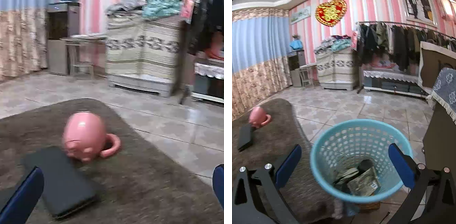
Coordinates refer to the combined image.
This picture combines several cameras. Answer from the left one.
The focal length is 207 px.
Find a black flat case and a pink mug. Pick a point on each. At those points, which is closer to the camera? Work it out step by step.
Black flat case: at (60, 181), depth ≈ 29.1 cm
Pink mug: at (87, 137), depth ≈ 34.6 cm
Comparison: 29.1 < 34.6
Closer: black flat case
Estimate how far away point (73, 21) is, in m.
2.558
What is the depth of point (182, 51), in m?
2.011
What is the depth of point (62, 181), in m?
0.290
